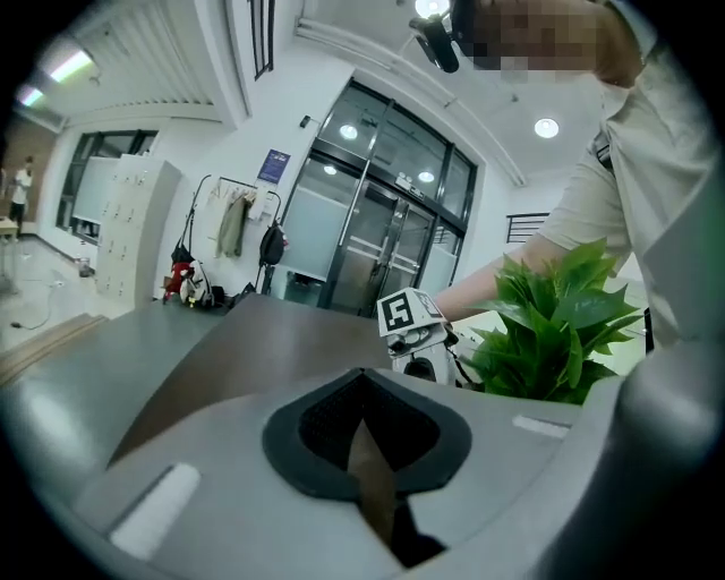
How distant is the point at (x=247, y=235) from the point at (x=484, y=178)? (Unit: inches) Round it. About 184 inches.
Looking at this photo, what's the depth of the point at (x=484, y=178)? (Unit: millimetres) About 2976 millimetres.
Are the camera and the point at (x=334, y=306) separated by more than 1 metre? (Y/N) Y.
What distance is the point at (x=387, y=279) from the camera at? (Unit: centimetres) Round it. About 296 centimetres.
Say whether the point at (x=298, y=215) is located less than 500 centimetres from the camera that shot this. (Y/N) Y.
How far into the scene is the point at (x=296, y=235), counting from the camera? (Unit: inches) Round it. About 91 inches.
